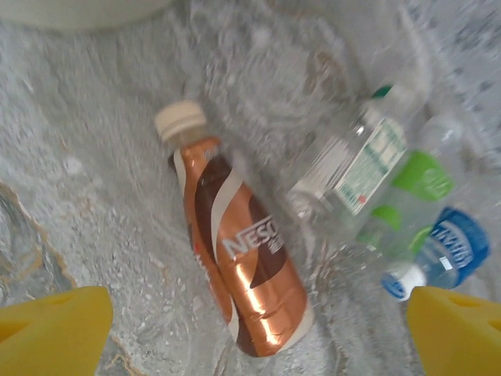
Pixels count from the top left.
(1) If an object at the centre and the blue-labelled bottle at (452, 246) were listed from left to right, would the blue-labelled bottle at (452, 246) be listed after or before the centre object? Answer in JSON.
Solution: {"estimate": "after"}
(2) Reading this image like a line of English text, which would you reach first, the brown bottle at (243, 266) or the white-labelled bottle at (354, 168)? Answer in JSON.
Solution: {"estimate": "the brown bottle"}
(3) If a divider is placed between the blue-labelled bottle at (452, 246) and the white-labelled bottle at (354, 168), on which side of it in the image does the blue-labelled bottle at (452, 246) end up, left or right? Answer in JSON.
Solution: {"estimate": "right"}
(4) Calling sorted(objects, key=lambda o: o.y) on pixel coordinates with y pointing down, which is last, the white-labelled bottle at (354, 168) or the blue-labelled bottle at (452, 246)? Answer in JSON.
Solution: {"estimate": "the blue-labelled bottle"}
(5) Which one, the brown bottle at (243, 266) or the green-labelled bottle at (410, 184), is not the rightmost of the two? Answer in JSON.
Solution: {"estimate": "the brown bottle"}
